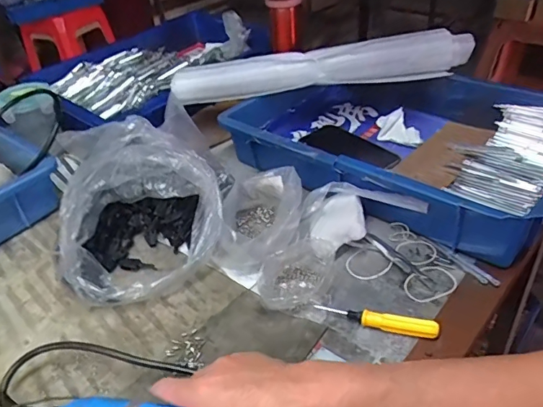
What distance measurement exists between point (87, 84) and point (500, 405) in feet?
2.506

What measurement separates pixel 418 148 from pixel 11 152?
0.572 meters

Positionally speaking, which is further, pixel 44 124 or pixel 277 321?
pixel 44 124

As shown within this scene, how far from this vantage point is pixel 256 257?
50.5cm

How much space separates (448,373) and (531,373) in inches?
2.01

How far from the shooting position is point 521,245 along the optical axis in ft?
1.507

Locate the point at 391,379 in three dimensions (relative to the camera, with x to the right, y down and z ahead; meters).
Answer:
(0.080, 0.117, 0.309)

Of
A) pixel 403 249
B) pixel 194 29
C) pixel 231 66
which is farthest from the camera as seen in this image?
pixel 194 29

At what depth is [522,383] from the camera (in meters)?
0.299

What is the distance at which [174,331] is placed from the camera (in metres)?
0.466

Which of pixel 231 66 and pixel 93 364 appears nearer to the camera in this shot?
pixel 93 364

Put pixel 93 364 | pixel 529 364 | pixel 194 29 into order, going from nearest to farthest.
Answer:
pixel 529 364
pixel 93 364
pixel 194 29

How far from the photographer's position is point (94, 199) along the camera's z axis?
55.7 cm

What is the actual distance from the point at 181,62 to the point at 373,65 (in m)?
0.337

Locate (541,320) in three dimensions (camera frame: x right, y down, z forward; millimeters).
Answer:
(628, 272, 1086)

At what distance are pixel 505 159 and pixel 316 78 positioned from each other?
0.873 feet

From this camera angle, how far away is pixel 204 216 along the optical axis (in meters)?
0.527

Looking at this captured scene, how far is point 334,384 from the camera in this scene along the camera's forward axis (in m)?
0.307

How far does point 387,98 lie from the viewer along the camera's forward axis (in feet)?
2.314

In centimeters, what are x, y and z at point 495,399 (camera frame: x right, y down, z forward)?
(14.3, 12.5, 29.7)

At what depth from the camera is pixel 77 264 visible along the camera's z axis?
479 mm

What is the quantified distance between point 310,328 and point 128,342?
0.180m

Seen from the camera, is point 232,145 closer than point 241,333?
No
